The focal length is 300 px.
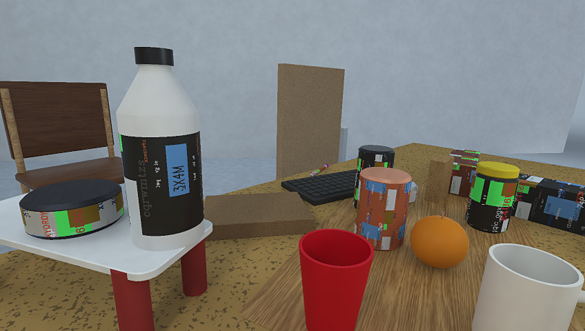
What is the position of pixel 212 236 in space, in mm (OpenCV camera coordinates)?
(-120, 106, 448)

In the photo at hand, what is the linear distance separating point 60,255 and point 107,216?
5.2 cm

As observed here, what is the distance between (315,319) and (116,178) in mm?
1279

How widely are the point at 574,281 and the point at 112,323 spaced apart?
42.2 cm

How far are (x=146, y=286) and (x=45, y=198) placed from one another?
135 millimetres

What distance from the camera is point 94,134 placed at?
153.6 cm

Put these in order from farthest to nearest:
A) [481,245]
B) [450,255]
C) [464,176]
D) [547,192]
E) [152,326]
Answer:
[464,176] > [547,192] > [481,245] > [450,255] > [152,326]

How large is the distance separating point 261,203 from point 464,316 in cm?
33.4

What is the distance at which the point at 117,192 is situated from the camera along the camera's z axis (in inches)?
12.33

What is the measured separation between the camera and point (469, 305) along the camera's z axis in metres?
0.332

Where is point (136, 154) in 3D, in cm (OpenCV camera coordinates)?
(-12.6, -0.9, 24.2)

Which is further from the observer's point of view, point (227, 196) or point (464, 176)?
point (464, 176)

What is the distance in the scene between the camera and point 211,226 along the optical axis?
12.40 inches

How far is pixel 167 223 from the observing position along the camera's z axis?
0.854 ft

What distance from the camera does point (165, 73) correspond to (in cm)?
24.9

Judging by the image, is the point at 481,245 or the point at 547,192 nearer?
the point at 481,245

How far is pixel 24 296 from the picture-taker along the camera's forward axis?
325 mm

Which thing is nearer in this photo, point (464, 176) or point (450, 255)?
point (450, 255)

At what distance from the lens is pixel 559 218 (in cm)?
52.0

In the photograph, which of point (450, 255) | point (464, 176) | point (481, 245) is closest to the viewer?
point (450, 255)

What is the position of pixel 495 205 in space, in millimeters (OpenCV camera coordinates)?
(329, 64, 482)

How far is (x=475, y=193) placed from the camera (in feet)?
1.650

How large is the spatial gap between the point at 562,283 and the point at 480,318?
77 mm
